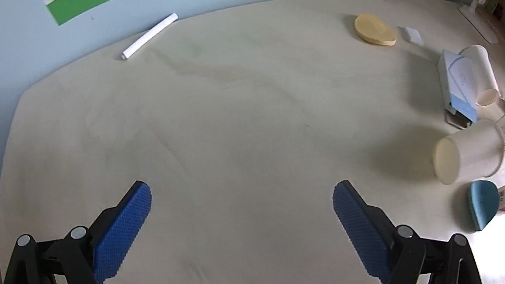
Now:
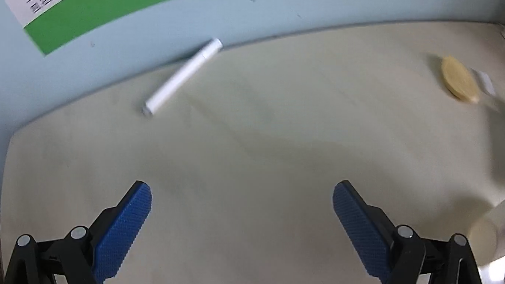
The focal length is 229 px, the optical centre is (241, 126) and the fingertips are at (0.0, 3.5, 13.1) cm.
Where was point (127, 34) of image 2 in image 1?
[114, 10]
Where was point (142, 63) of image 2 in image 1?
[124, 31]
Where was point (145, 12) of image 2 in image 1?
out of view
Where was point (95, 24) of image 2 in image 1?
[95, 4]
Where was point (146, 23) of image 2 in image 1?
[127, 3]
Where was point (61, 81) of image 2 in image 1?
[67, 44]
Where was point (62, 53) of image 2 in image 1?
[71, 24]
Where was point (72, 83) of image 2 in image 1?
[75, 46]
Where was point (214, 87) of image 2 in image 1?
[172, 45]
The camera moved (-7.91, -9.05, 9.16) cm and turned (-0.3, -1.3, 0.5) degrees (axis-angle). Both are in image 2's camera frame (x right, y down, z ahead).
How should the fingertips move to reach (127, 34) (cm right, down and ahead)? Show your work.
In image 1: (114, 10)
Lens distortion: too large to triangulate
Depth ≈ 21.1 cm
Right of the camera ≈ -12.4 cm
Down from the camera ≈ -9.9 cm
From the fingertips = (right, down, depth) − fingertips = (-12.4, -9.9, 21.1) − (0.0, 3.5, 13.1) = (-12.4, -13.4, 8.0) cm
Between the fingers? no
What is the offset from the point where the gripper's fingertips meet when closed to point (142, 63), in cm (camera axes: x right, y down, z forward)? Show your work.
In image 1: (124, 31)
Lens distortion: too large to triangulate
Depth ≈ 25.3 cm
Right of the camera ≈ -12.1 cm
Down from the camera ≈ -7.6 cm
From the fingertips = (right, down, depth) − fingertips = (-12.1, -7.6, 25.3) − (0.0, 3.5, 13.1) = (-12.1, -11.1, 12.2) cm
Between the fingers? no
